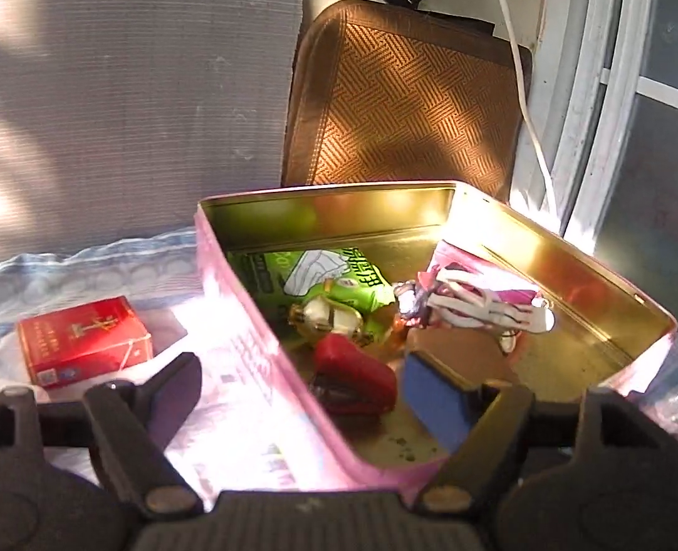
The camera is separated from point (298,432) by 0.220 m.
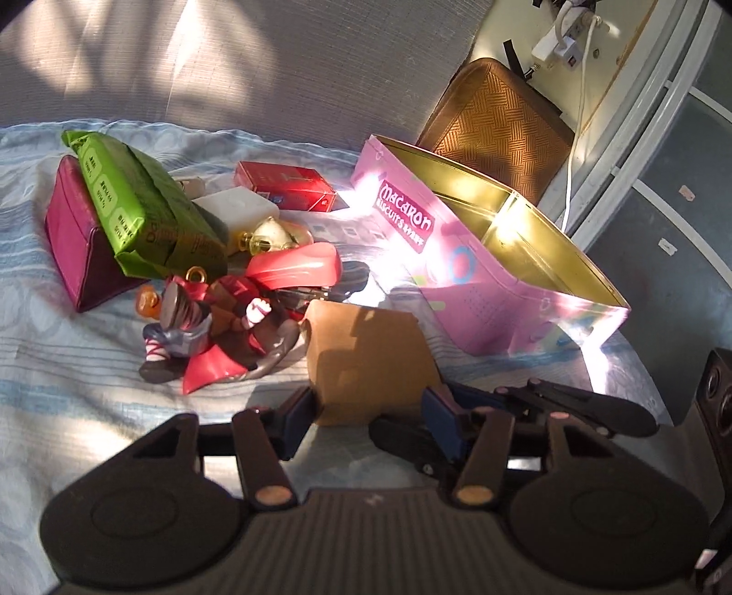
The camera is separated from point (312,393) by 0.147 m.
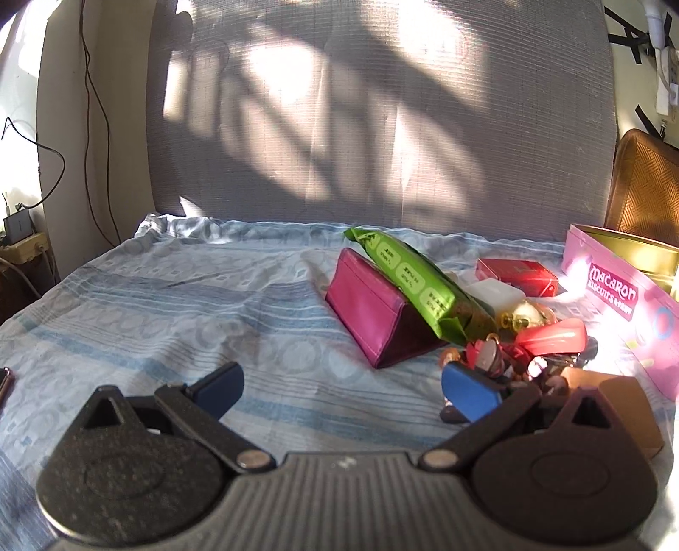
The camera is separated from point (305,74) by 0.364 m.
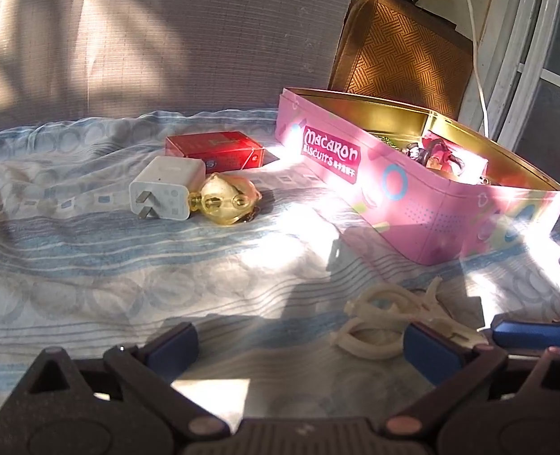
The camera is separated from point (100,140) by 0.327 m.
